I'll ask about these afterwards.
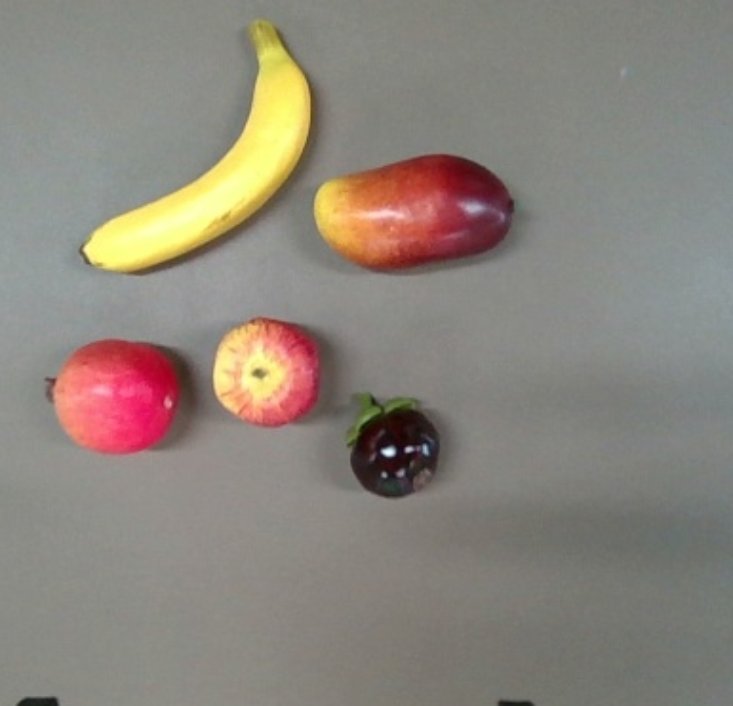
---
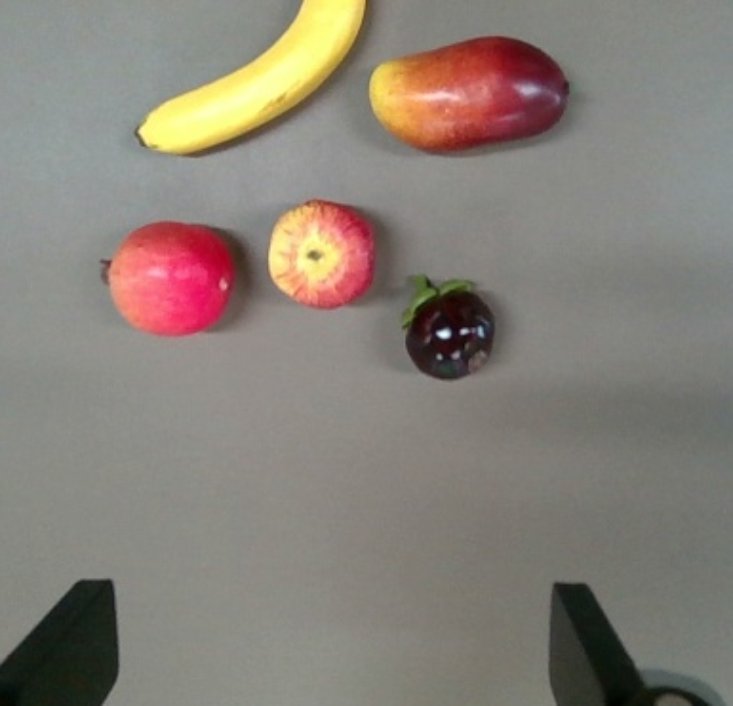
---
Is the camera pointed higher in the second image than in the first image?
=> no
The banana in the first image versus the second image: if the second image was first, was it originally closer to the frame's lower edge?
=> no
